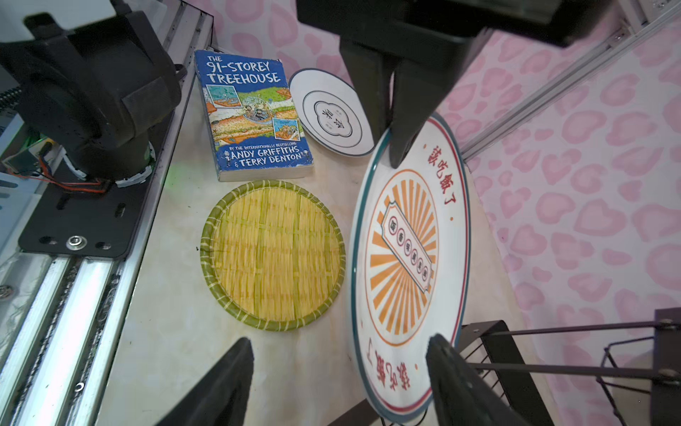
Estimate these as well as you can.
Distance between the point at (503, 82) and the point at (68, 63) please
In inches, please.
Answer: It comes to 29.2 in.
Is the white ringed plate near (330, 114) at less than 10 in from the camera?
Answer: no
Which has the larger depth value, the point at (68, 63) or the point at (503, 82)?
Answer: the point at (503, 82)
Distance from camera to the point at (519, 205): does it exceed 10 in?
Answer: yes
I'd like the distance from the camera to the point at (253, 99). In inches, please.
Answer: About 14.3 in.
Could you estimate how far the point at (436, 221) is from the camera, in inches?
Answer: It's roughly 8.8 in from the lens.
